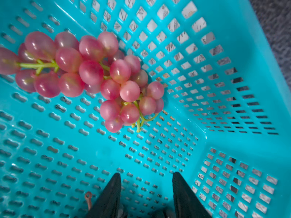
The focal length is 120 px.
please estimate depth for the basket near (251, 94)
About 10.3 centimetres.
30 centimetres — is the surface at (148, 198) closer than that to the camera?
Yep.
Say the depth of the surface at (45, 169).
About 12.4 centimetres.
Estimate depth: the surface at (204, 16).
About 7.5 centimetres.
